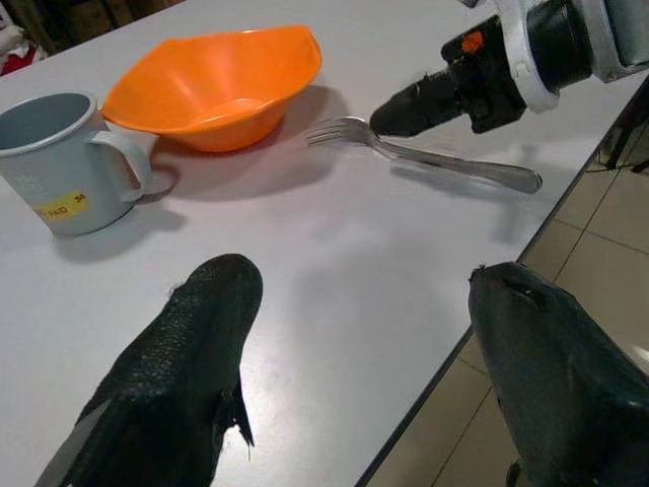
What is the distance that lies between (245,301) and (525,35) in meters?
0.196

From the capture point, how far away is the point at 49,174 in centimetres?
25.7

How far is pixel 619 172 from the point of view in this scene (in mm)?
1167

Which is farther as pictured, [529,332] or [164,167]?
[164,167]

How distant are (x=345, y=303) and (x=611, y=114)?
27.9cm

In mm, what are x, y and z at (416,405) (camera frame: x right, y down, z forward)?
(42, 77, 198)

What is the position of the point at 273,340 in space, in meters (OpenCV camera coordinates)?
(-0.031, 0.053, 0.229)

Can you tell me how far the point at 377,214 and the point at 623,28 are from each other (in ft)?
0.531

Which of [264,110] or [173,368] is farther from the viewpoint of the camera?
[264,110]

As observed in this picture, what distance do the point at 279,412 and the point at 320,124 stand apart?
256mm

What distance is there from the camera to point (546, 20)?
0.650 ft

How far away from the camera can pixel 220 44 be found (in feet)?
1.304

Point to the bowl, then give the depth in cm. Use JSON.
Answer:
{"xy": [219, 80], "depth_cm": 40.0}

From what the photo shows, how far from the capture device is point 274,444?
0.192 metres

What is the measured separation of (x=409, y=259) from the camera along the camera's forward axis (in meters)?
0.257

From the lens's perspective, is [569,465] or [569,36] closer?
[569,465]

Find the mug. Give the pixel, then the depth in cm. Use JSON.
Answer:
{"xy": [62, 162], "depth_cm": 25.8}

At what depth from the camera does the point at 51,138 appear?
24.6 centimetres

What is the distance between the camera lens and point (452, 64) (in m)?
0.228
